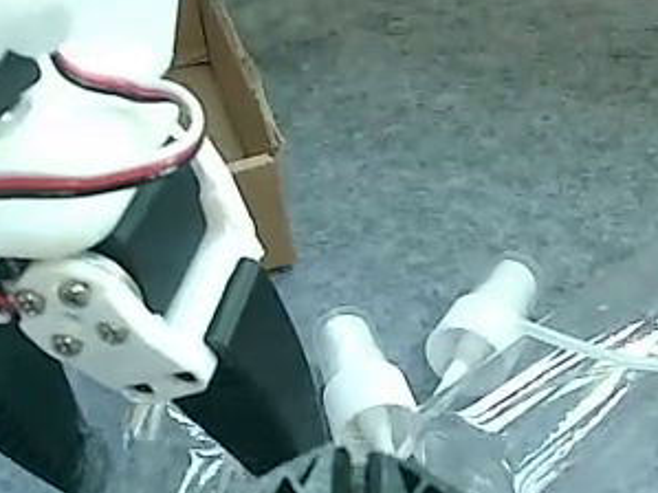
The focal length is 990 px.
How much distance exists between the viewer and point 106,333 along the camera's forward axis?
6.78 inches

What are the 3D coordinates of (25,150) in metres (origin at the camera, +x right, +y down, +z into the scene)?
(-0.047, -0.015, 0.160)

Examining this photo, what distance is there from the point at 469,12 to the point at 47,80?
0.301 m

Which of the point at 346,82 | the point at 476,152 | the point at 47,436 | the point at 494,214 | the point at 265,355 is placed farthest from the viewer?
the point at 346,82

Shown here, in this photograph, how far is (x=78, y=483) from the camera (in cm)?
23.7

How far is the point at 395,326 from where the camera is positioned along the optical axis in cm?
29.1

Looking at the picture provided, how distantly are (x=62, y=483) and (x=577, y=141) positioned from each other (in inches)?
8.41

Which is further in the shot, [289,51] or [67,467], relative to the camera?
[289,51]

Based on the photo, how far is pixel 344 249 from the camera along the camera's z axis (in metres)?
0.322

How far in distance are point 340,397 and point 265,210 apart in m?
0.075

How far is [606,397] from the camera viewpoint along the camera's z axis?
0.258m

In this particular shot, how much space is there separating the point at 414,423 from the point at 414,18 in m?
0.240

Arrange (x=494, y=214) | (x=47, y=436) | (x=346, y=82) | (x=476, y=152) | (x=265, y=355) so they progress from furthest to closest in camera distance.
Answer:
(x=346, y=82) > (x=476, y=152) > (x=494, y=214) > (x=47, y=436) > (x=265, y=355)

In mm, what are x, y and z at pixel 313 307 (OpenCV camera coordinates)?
(-5, 18, 303)

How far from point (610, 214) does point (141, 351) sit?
19.4 cm

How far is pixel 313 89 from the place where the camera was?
0.405 m

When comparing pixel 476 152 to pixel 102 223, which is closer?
pixel 102 223

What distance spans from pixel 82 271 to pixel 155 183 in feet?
0.068

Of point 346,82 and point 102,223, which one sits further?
point 346,82

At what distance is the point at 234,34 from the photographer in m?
0.357

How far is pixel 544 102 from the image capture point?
1.235ft

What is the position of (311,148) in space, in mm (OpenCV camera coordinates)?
(-6, -36, 371)

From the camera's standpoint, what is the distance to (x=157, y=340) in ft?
0.567
